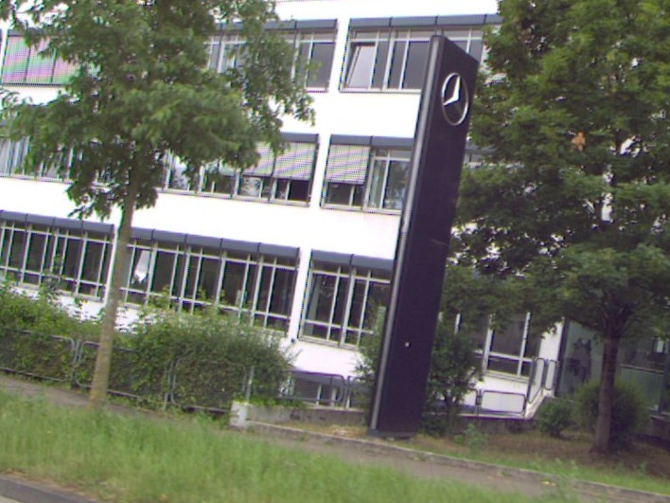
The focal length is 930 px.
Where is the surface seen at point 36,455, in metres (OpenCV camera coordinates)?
(-2.33, 1.56, 7.62)

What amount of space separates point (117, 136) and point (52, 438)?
298 centimetres

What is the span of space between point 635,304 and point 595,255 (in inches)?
92.1

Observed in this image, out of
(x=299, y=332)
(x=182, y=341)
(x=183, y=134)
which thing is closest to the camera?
(x=183, y=134)

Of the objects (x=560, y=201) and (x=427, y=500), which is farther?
(x=560, y=201)

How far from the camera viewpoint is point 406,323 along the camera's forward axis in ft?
48.0

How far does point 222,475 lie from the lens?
7.41 meters

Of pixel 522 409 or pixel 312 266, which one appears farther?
pixel 312 266

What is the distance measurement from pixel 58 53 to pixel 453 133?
7.33 m

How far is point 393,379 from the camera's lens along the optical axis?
47.9 feet

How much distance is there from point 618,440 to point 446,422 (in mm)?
5169

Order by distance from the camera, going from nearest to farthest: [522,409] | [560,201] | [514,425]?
[560,201], [514,425], [522,409]

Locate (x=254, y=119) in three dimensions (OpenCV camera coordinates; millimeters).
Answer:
(-855, -1373, 10644)

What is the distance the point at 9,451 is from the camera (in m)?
7.90

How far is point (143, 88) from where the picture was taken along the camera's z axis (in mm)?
9398

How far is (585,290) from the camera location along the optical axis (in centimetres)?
1503

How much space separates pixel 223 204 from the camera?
33507 millimetres

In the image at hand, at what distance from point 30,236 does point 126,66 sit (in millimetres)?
32334

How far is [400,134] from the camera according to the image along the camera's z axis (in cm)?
2945

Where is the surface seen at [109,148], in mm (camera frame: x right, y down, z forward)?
(-2136, -931, 9488)

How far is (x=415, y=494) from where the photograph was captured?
24.6 ft

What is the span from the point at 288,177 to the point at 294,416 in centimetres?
1670

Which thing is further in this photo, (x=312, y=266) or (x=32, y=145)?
(x=312, y=266)
